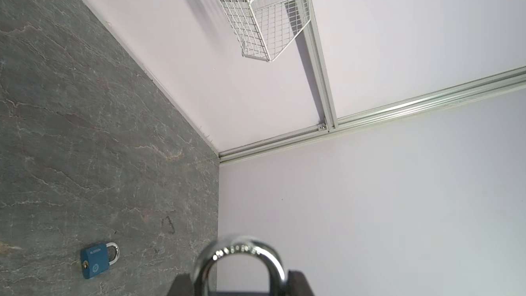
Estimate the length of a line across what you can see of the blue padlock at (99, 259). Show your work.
Physical span ~ 6.3 cm
Edges: (81, 265), (119, 254)
Apparent span = sqrt((119 - 81)**2 + (265 - 254)**2) = 40 px
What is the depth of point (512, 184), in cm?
61.5
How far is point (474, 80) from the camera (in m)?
0.72
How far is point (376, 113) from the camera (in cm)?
79.9
